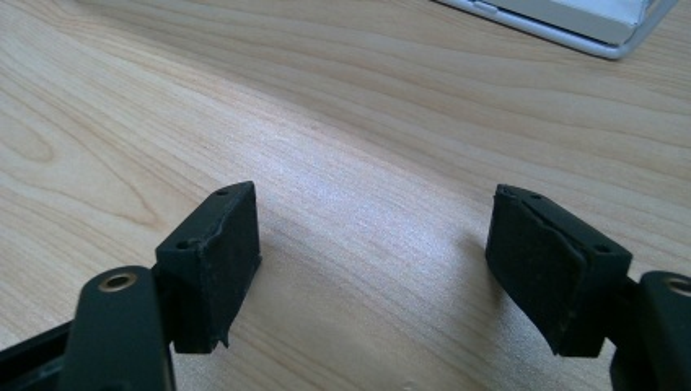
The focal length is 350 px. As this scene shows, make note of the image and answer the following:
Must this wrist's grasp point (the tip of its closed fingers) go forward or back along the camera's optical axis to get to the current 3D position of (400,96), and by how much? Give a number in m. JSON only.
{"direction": "forward", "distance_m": 0.023}

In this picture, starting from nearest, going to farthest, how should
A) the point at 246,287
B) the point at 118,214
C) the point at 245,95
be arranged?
1. the point at 246,287
2. the point at 118,214
3. the point at 245,95

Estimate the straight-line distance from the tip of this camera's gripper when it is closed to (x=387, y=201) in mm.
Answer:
8

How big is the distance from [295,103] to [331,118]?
0.050 ft

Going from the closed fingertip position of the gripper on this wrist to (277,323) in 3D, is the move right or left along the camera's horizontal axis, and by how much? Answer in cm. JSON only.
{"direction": "left", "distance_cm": 2.7}

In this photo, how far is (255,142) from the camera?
0.125 metres

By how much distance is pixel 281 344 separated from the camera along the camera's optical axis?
0.307ft

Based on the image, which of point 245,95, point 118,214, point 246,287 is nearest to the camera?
point 246,287

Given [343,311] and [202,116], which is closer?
[343,311]

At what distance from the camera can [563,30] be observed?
145 mm

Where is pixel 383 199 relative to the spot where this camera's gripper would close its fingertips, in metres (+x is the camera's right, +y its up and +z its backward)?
(0.004, 0.007, -0.002)

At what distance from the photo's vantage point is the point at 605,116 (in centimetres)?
13.1

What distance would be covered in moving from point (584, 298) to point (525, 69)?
109 millimetres

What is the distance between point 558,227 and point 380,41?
0.361 ft

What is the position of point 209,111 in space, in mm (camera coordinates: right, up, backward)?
(-50, 32, -131)

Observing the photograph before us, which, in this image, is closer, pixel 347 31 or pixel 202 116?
pixel 202 116

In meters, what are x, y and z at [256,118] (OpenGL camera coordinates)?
(-0.032, 0.029, -0.130)

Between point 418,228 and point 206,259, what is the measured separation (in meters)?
0.066

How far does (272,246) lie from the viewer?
107mm

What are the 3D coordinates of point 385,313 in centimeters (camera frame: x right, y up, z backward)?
(1.1, -3.2, -9.8)

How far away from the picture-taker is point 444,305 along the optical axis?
3.89 inches

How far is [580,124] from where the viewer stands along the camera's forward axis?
0.425 feet

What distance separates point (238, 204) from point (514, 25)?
0.142 m

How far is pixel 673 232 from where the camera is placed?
110 mm

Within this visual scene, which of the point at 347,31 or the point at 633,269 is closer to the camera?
the point at 633,269

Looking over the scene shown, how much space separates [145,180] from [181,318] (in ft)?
0.227

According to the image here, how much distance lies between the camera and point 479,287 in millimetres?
101
